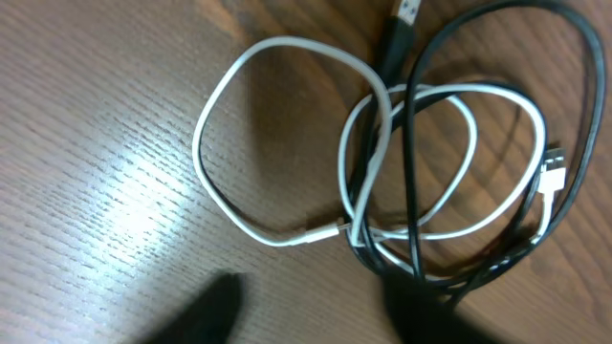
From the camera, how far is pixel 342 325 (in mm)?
192

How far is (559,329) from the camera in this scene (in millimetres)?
235

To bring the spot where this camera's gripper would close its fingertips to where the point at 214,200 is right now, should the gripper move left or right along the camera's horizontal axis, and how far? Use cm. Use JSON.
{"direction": "left", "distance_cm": 4.5}

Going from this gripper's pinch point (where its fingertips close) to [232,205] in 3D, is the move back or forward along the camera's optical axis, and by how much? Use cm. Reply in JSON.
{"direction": "forward", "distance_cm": 5.8}

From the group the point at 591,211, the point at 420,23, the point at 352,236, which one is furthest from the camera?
the point at 591,211

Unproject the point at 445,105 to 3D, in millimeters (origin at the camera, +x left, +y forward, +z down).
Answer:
(-70, 158, -34)

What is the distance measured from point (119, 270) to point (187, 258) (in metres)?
0.033

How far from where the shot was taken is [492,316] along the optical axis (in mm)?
216

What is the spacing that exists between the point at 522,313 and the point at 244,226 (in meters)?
0.211

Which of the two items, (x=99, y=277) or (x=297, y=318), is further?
(x=297, y=318)

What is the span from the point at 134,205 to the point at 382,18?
0.142m

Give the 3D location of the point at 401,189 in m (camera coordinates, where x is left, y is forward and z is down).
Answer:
(-0.050, 0.169, 0.009)

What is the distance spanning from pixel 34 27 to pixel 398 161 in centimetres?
16.5

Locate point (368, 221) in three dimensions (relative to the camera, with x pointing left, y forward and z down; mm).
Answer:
(-32, 166, 26)

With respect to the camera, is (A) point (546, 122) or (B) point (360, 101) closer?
(B) point (360, 101)

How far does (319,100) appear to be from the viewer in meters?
0.145

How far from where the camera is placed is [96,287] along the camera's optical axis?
153 millimetres

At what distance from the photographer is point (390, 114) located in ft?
0.466

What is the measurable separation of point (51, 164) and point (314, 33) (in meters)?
0.127

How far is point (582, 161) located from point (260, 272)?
20.1 cm

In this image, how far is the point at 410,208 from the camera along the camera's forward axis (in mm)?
168

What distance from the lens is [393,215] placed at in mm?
173

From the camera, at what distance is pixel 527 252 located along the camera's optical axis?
196 millimetres

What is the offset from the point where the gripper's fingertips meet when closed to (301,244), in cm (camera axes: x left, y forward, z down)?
(0.3, 7.3, 0.5)

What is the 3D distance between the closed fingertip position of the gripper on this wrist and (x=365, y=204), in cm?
7.4

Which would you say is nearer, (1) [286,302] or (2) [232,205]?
(2) [232,205]

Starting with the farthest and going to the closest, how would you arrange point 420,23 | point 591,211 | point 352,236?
point 591,211, point 352,236, point 420,23
